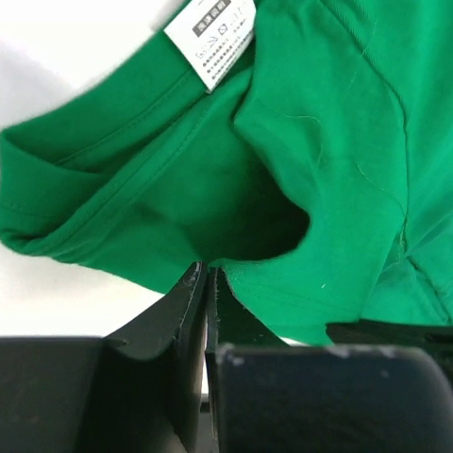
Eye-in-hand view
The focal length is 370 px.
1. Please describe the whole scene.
A crumpled green piece of clothing or cloth lies on a white surface, with a white printed label near the top. The dark jaws of a gripper reach in from the bottom, with their tips at the fabric.
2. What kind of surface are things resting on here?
They are resting on a plain white surface.
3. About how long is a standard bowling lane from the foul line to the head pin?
It is about 18 metres, or 60 feet, long.
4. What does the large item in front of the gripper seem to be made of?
It seems to be made of soft, stitched fabric.
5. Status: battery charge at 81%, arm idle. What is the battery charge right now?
81%
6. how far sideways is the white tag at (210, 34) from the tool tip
right 0.1 centimeters
